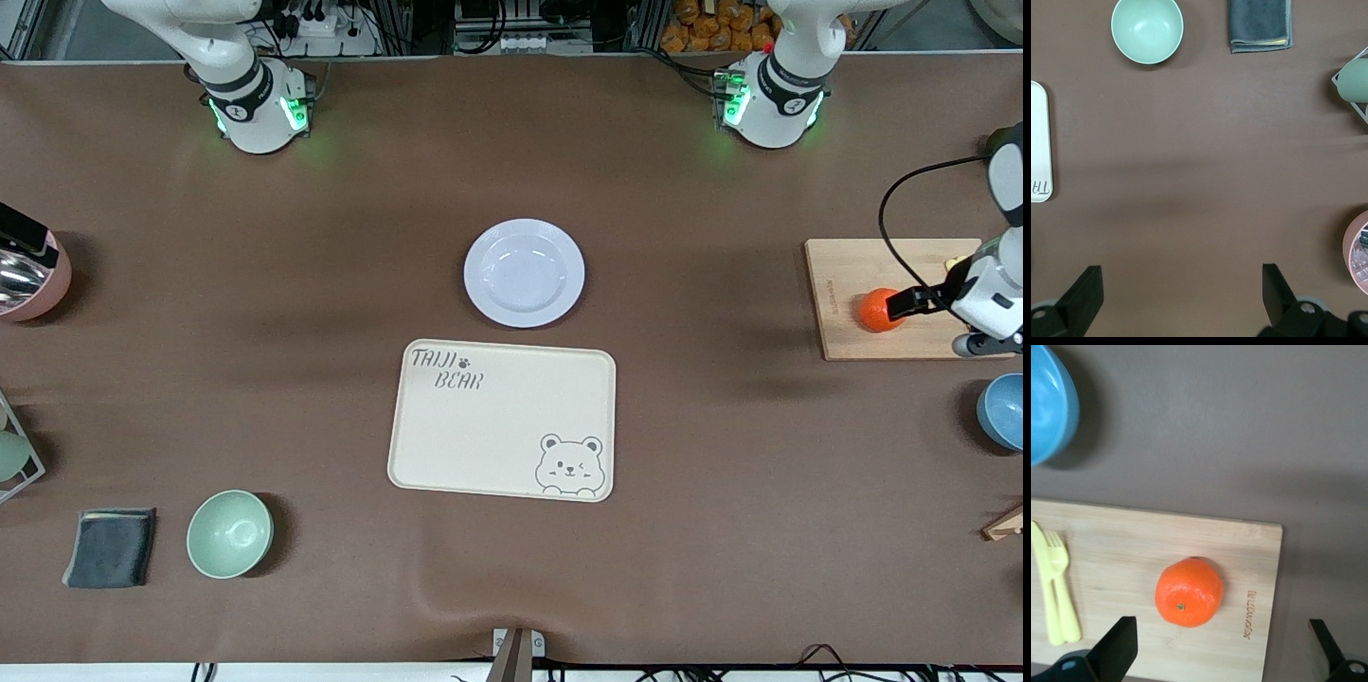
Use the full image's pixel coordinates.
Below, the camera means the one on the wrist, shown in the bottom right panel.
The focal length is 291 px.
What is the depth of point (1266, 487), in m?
0.34
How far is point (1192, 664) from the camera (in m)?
0.39
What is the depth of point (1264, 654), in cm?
38.1
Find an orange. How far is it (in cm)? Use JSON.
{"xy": [1187, 593], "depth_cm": 30.4}
